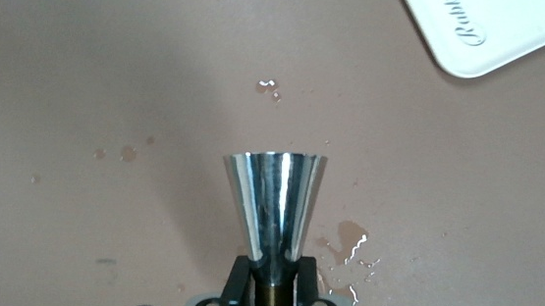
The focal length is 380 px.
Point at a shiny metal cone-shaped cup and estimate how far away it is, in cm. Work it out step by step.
Location: (274, 184)
Edge pixels: (275, 152), (275, 285)
Span in pixels = 285 - 152 = 133 px
True span ~ 4.9 cm
Distance = focal length * true span / span in pixels = 380 * 4.9 / 133 = 14.0 cm
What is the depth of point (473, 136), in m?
0.382
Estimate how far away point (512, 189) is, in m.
0.378
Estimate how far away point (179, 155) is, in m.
0.379
